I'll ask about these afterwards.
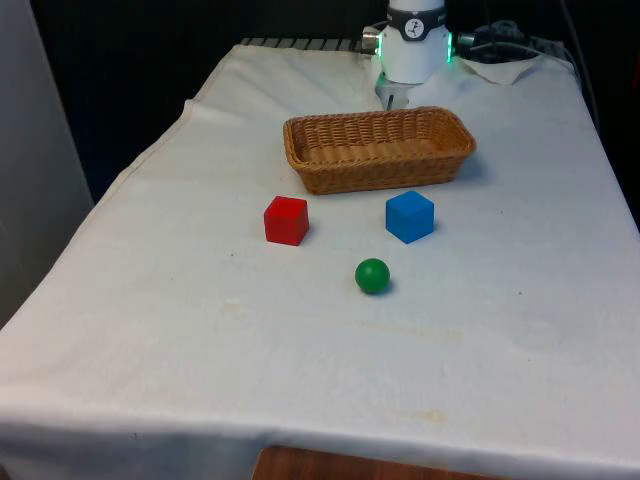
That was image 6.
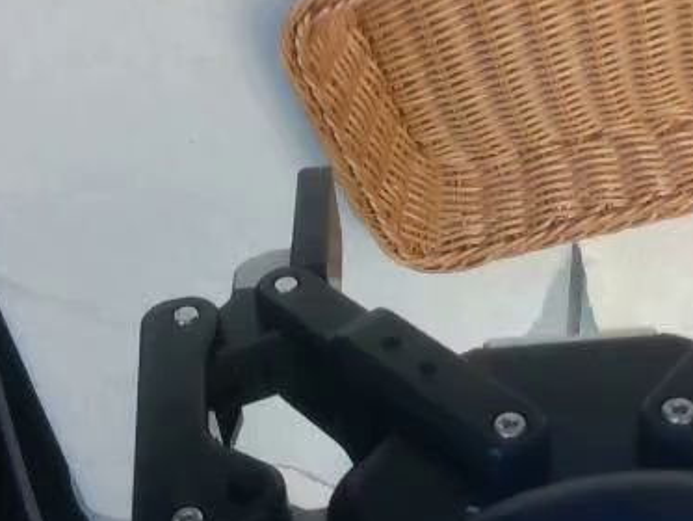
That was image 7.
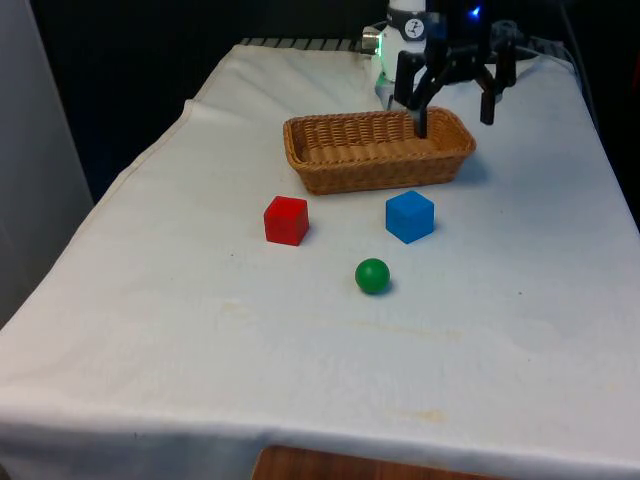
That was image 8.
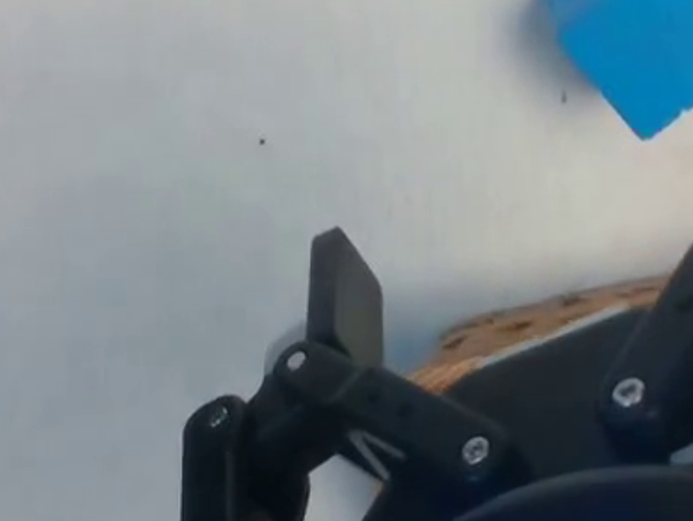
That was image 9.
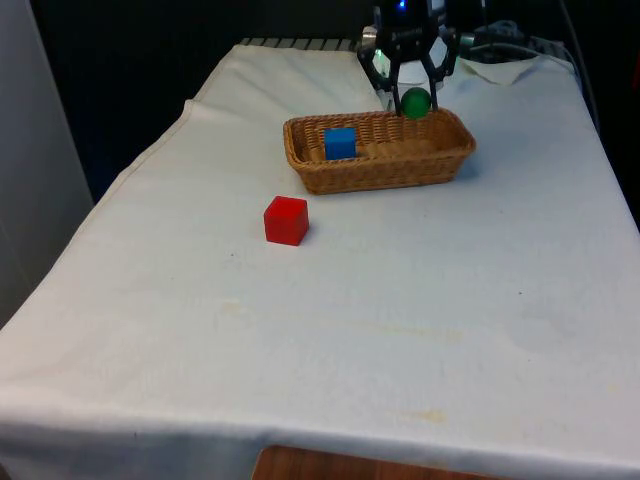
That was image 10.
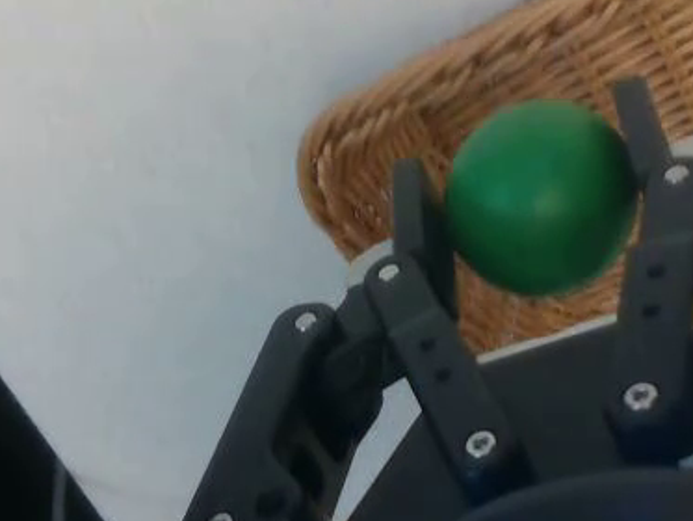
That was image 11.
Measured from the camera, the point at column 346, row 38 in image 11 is forty-one centimetres away.
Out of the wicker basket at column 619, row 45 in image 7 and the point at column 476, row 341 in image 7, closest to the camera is the wicker basket at column 619, row 45 in image 7.
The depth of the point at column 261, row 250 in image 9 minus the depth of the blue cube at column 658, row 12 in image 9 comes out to twelve centimetres.
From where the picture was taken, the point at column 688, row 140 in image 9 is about forty-two centimetres away.
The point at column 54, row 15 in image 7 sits sixty-one centimetres from the camera.
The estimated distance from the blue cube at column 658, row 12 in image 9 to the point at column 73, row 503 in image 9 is thirty-five centimetres.
